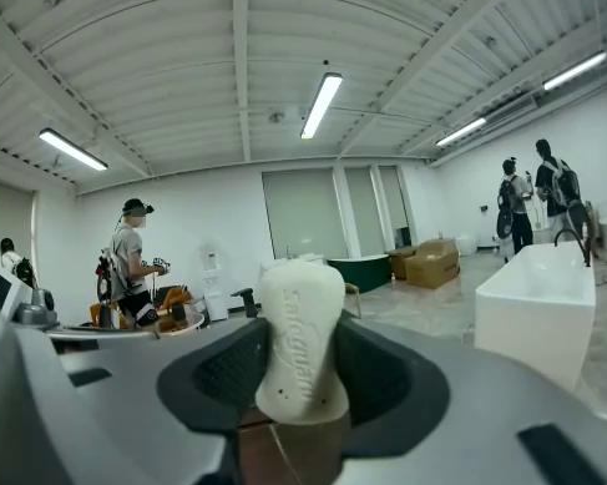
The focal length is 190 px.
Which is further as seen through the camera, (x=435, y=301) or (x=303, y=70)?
(x=435, y=301)

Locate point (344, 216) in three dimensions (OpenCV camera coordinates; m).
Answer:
(0.819, -0.515, 3.636)

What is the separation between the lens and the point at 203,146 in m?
2.50

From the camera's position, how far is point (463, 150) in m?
3.11

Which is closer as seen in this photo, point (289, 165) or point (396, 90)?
point (396, 90)

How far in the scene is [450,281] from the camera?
250.0 centimetres

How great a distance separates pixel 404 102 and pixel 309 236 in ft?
9.08

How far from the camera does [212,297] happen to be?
2720 mm

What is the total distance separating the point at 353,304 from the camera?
2.64 meters

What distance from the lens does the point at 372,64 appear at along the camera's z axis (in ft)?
4.71

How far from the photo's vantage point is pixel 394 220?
4071 millimetres

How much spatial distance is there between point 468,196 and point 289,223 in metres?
4.19

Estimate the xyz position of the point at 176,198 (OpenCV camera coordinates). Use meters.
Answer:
(-2.250, -0.740, 2.870)

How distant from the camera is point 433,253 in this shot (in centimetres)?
262.9

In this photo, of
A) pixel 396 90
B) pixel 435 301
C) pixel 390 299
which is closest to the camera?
pixel 396 90

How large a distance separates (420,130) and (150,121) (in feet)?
14.74

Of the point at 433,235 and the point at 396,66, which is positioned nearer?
the point at 396,66

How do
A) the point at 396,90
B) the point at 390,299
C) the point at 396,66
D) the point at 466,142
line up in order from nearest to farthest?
the point at 396,66
the point at 396,90
the point at 390,299
the point at 466,142

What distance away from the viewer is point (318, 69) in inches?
58.09

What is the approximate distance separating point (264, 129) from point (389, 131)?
2.31 meters

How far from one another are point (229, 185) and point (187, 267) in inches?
63.80

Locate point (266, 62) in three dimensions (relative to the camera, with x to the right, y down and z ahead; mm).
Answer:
(-353, -1678, 1292)

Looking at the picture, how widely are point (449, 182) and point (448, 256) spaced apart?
103.64 inches
